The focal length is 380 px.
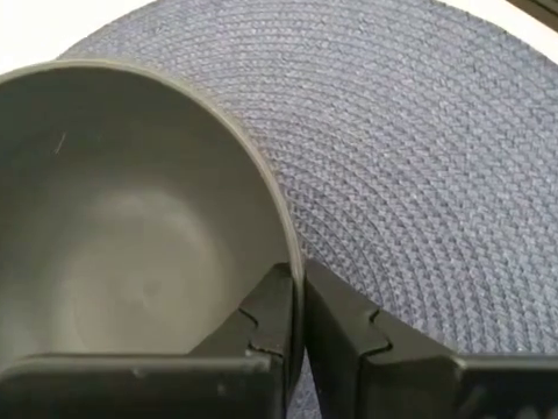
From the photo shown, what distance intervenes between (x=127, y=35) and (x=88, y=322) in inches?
6.62

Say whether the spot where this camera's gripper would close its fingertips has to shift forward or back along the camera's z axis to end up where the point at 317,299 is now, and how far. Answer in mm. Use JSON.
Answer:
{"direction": "back", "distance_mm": 27}

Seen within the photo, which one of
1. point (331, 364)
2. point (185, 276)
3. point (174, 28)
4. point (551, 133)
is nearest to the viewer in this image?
point (331, 364)

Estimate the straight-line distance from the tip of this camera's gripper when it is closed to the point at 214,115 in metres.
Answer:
0.05

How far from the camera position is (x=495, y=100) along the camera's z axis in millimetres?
175

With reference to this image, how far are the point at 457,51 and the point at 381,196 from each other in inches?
3.18

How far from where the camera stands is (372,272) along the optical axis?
163 millimetres

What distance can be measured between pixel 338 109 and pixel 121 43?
138 mm

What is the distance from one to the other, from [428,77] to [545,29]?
5.6 centimetres

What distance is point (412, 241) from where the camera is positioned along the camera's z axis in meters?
0.16

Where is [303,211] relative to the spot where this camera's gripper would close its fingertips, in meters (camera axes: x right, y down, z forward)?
(0.008, -0.018, 0.066)

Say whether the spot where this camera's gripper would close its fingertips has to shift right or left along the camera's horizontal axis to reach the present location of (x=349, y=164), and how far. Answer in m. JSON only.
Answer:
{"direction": "right", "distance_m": 0.029}

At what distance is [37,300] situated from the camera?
147mm

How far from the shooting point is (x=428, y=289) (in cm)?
15.7

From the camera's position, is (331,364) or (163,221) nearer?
(331,364)

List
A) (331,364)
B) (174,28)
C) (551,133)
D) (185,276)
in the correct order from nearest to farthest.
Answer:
(331,364) → (185,276) → (551,133) → (174,28)

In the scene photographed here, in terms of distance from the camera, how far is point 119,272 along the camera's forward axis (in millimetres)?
151

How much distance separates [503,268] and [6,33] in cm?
32.6

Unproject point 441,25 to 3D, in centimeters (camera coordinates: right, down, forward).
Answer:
(8.0, -9.1, 19.0)

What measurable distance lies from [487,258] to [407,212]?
0.117 feet

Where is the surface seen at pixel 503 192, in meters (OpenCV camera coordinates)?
(0.094, -0.007, 0.163)

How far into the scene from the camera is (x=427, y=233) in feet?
0.54

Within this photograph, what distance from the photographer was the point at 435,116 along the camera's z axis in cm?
17.7

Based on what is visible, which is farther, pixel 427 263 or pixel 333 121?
pixel 333 121

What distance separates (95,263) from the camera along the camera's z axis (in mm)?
151

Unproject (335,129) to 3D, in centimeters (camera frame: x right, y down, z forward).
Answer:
(2.7, -3.8, 18.4)

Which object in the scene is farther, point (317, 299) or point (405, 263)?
point (405, 263)
